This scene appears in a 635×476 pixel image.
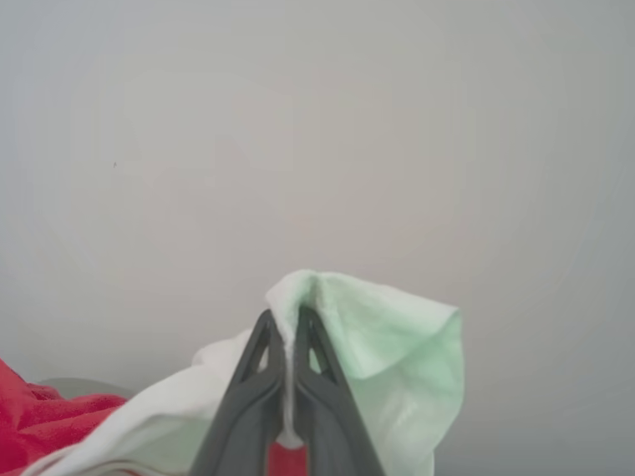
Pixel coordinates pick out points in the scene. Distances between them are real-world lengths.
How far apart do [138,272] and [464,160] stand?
48.0 centimetres

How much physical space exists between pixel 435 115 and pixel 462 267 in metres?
0.180

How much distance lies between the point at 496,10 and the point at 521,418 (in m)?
0.503

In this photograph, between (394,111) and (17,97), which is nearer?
(394,111)

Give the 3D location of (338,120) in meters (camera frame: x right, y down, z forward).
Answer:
(0.023, -0.129, 0.465)

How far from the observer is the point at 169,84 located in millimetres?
499

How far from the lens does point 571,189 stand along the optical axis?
43.2 cm

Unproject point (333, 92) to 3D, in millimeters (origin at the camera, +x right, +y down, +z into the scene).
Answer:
(17, -156, 453)

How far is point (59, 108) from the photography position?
1.815 ft

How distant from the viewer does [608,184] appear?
0.419m

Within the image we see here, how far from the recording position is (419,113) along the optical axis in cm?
43.8

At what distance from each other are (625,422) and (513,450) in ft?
0.480

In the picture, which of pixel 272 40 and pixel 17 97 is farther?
pixel 17 97

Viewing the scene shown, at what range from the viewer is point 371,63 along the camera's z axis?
0.429 m

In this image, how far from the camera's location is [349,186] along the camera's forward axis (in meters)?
0.496

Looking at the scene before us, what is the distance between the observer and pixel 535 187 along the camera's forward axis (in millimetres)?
440

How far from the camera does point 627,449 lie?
55.3cm

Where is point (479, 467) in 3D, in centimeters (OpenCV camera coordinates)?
(24.4, 34.7, 63.9)

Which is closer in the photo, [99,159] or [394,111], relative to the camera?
[394,111]

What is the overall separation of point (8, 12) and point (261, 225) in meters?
0.431

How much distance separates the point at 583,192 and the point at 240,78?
0.378m
